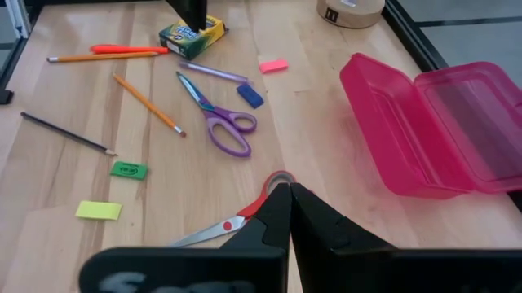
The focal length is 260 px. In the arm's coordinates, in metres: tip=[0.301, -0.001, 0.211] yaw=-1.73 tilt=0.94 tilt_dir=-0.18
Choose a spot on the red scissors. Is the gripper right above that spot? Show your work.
Red scissors: at (232, 224)
Spot straight below the gripper: (267, 273)
Error right in the picture ≈ -0.041 m
Error up in the picture ≈ 0.054 m
Picture right, in the arm's axes = (cos(yaw), sin(yaw)) = (cos(-1.73), sin(-1.73)) = (-0.159, -0.987)
Picture up, in the arm's axes = (-sin(yaw), cos(yaw)) = (0.987, -0.159)
Move = error right · picture right + error up · picture up = -0.041 · (-0.159, -0.987) + 0.054 · (0.987, -0.159) = (0.060, 0.032) m
Target = tip + move = (0.301, -0.001) + (0.060, 0.032) = (0.361, 0.031) m
Distance to move = √(0.060² + 0.032²) = 0.068 m
Lined up (within 0.02 m)? 0.068 ≥ 0.02, so no
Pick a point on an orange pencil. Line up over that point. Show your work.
Orange pencil: at (129, 88)
Spot straight below the gripper: (267, 273)
Error right in the picture ≈ -0.222 m
Error up in the picture ≈ 0.273 m
Picture right, in the arm's axes = (cos(yaw), sin(yaw)) = (cos(-1.73), sin(-1.73)) = (-0.159, -0.987)
Picture up, in the arm's axes = (-sin(yaw), cos(yaw)) = (0.987, -0.159)
Move = error right · picture right + error up · picture up = -0.222 · (-0.159, -0.987) + 0.273 · (0.987, -0.159) = (0.305, 0.176) m
Target = tip + move = (0.301, -0.001) + (0.305, 0.176) = (0.606, 0.175) m
Distance to move = √(0.305² + 0.176²) = 0.352 m
Already lined up (within 0.02 m)? 0.352 ≥ 0.02, so no
